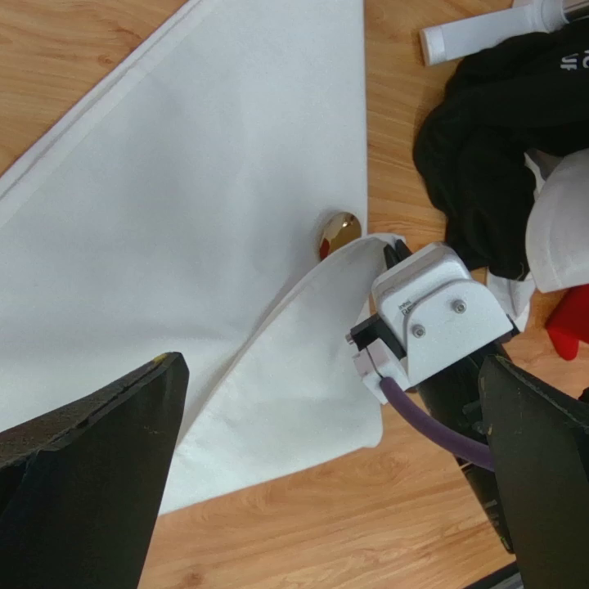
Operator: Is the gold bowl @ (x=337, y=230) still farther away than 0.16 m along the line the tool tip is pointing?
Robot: yes
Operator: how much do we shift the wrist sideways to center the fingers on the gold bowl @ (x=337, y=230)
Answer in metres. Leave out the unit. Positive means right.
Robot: 0.001
